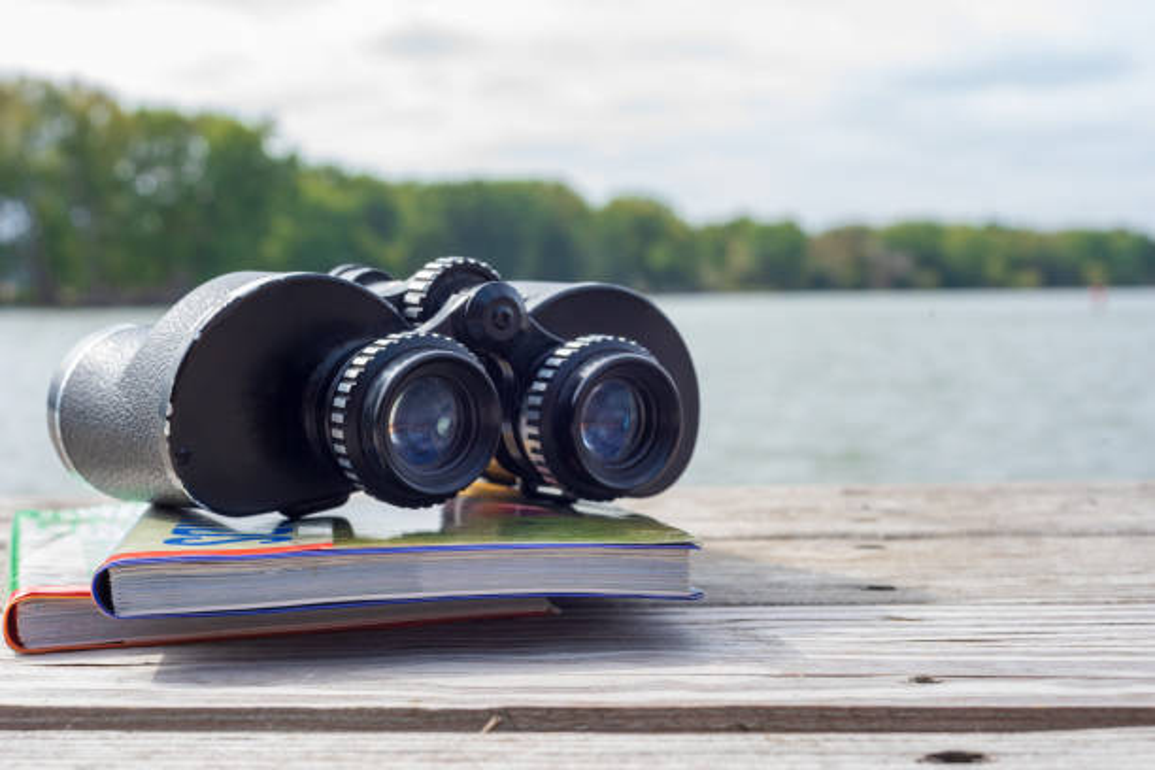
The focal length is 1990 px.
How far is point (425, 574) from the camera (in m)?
0.516
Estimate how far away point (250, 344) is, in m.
0.547
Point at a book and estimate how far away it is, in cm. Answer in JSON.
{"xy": [387, 555], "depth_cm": 51.2}
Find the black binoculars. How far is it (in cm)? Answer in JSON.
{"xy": [378, 393], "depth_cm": 52.4}
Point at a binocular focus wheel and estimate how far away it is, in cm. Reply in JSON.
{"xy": [444, 284], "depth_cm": 59.9}
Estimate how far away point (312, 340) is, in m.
0.557
